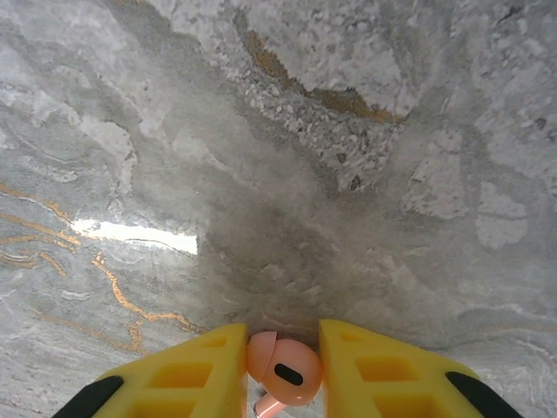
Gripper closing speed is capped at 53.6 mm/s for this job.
- Need depth of the point at (191, 38) from the camera.
- 0.068 meters
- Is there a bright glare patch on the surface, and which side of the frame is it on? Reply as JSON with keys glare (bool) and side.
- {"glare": true, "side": "left"}
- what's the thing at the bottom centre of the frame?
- It's a pink wireless earbud with a black oval patch on it.
- camera to the point at (356, 349) longer than camera to the point at (96, 367)?
- no
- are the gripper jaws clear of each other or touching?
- apart, with a gap between them
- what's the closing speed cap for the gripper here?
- 53.6 mm/s
